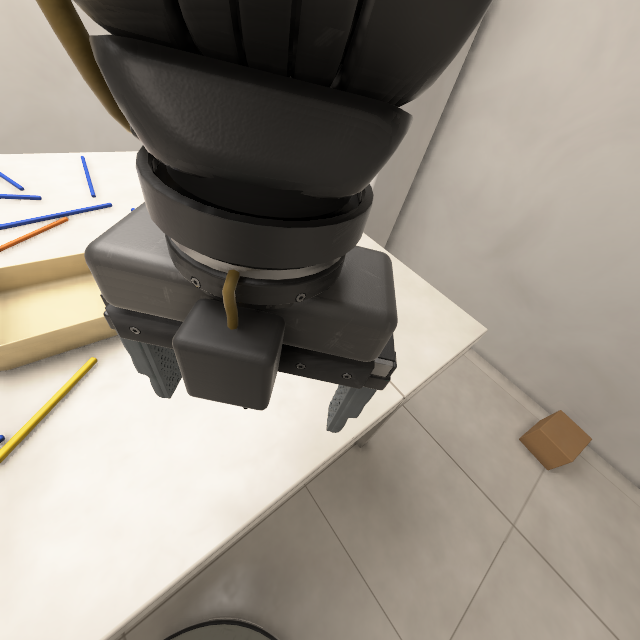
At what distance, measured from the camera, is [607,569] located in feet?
3.50

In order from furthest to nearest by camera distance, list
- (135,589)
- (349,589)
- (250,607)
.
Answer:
1. (349,589)
2. (250,607)
3. (135,589)

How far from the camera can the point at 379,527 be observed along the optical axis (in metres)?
1.01

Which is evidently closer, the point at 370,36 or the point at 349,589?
the point at 370,36

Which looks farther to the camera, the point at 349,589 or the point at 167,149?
the point at 349,589

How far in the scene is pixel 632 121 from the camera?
3.179 ft

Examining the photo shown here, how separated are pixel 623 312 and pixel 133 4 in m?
1.70

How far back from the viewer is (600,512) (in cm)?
121.0

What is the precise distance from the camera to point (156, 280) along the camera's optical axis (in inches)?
3.68

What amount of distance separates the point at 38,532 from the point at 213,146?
1.419 feet

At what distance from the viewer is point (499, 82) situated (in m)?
1.20

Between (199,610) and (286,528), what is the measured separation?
302 mm

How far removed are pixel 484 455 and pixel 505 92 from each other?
5.285 feet

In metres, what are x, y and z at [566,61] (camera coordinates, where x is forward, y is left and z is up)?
(1.038, -0.921, 0.966)

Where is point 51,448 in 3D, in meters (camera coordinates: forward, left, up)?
(0.334, 0.323, -0.155)

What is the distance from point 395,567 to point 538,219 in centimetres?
152.7

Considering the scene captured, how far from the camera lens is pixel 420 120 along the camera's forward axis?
1.33 m

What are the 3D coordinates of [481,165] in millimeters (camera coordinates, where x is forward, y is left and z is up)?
(1362, -792, 758)

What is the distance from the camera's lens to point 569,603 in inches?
38.29

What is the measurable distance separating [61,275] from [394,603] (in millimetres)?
1263

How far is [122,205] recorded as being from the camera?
693 mm

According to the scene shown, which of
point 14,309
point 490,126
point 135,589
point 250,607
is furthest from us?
point 490,126
